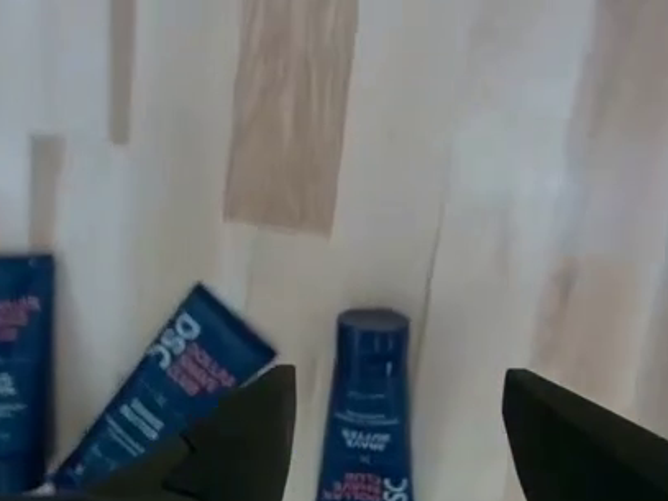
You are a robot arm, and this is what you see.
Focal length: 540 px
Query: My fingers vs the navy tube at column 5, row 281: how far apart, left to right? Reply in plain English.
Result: To line the gripper up with the navy tube at column 5, row 281, it needs to move 0.16 m left.
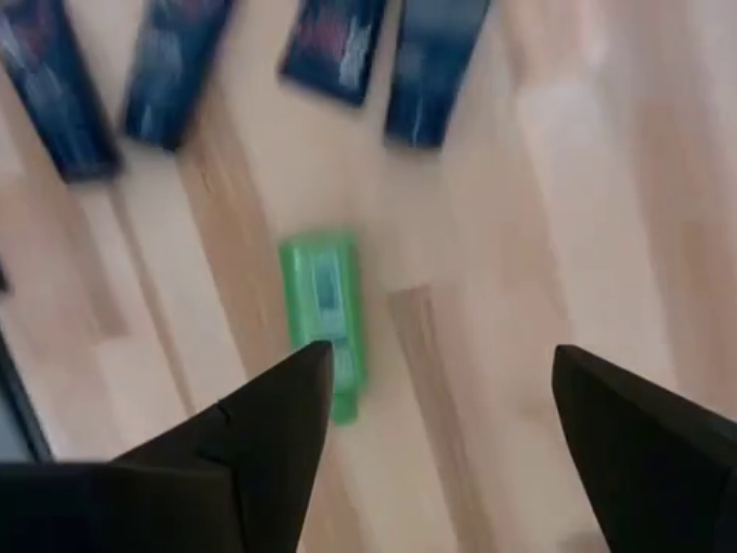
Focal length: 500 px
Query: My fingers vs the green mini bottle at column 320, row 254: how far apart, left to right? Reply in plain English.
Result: To line the gripper up with the green mini bottle at column 320, row 254, it needs to move 0.05 m left.
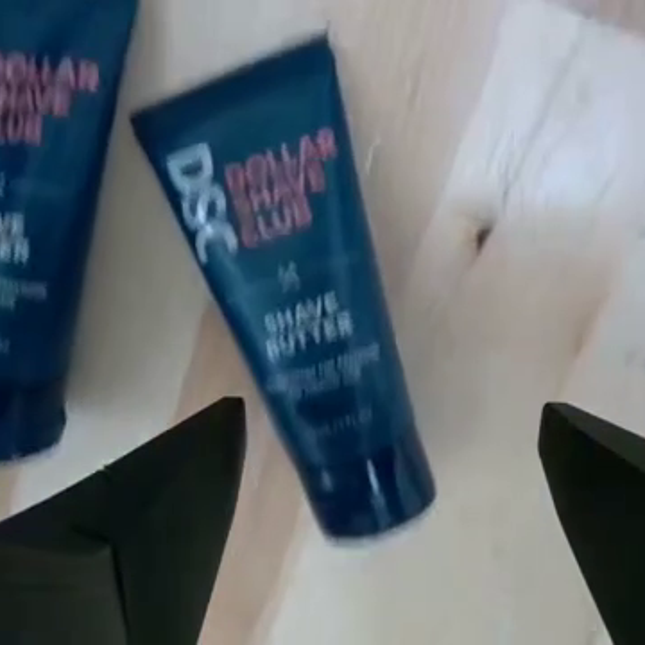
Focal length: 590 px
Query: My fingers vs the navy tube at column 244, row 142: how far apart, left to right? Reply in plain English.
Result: To line the gripper up with the navy tube at column 244, row 142, it needs to move 0.03 m left.
